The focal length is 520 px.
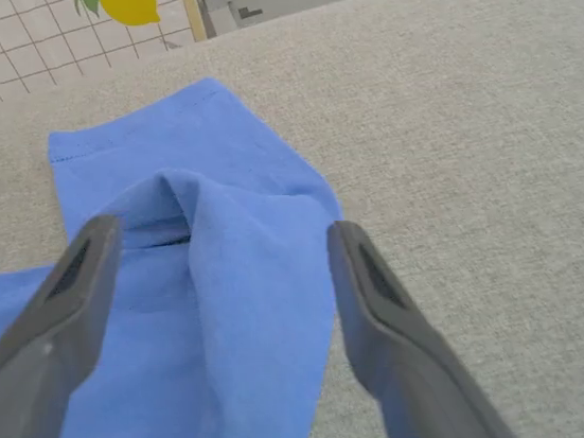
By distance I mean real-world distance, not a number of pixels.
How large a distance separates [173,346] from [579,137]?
19.0 centimetres

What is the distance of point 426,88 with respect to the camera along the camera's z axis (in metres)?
0.269

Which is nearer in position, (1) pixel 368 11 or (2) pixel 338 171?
(2) pixel 338 171

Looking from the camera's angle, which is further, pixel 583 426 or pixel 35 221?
pixel 35 221

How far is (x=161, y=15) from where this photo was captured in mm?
761

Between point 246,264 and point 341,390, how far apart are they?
0.050 meters

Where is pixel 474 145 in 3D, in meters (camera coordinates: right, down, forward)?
(0.078, -0.032, 0.240)

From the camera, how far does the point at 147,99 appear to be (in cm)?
27.9

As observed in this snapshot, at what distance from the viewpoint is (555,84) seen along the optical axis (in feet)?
0.874

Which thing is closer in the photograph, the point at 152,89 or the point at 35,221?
the point at 35,221

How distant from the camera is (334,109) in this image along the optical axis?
263 millimetres

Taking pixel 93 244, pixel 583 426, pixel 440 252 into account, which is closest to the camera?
pixel 93 244

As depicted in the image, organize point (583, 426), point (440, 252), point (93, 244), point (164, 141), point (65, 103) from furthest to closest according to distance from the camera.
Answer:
point (65, 103) > point (164, 141) > point (440, 252) > point (583, 426) > point (93, 244)

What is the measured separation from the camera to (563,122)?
0.248 meters

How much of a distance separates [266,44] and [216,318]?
20.1 centimetres

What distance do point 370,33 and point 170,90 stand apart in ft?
0.400

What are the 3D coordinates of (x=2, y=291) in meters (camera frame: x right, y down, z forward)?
(-0.119, 0.030, 0.201)

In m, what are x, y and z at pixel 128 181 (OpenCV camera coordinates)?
(-0.075, -0.017, 0.231)

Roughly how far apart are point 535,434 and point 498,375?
0.71 inches

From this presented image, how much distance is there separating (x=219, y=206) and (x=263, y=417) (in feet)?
0.247

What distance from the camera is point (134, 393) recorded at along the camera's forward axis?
0.171m

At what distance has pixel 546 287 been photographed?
0.195 m

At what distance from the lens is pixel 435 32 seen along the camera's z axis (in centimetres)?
30.5
